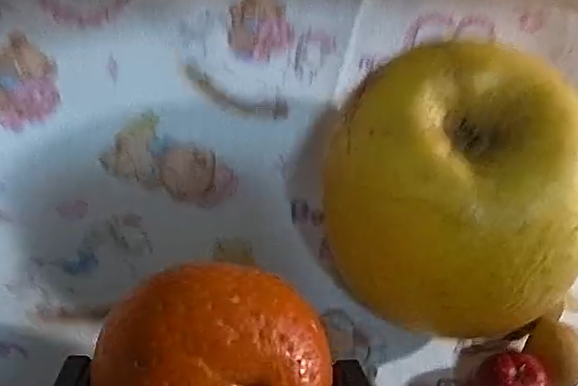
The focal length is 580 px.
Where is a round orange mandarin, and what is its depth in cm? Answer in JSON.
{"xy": [212, 378], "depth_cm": 9.7}
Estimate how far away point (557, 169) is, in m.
0.12
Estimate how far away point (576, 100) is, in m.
0.13
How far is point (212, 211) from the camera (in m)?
0.20
